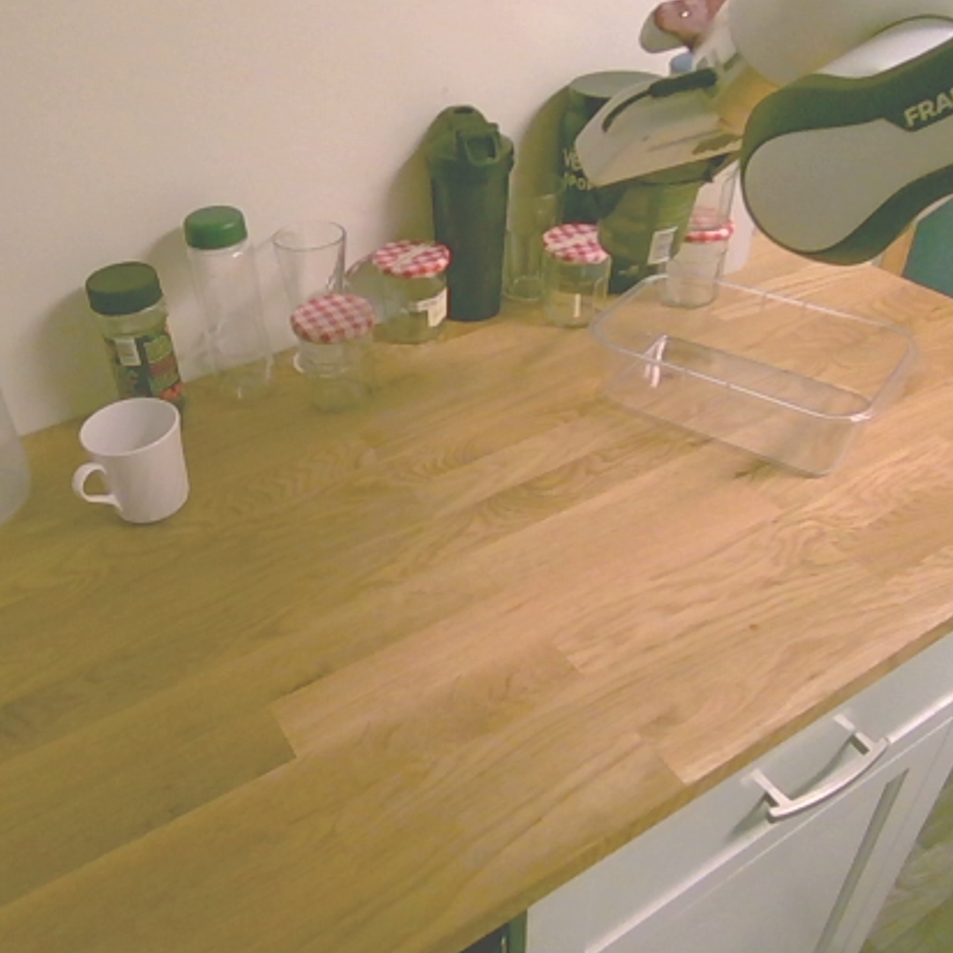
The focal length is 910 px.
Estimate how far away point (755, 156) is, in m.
0.47
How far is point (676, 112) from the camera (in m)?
0.58
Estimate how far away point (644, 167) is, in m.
0.64
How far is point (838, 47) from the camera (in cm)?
50.6
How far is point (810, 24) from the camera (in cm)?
49.9
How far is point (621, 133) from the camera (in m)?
0.60
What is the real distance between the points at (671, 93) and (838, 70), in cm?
13.2
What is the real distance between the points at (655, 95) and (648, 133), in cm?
2.6
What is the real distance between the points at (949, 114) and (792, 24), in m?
0.15
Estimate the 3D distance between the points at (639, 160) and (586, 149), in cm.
3.7
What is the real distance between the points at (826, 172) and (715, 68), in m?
0.16
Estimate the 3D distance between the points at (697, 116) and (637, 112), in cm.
4.2
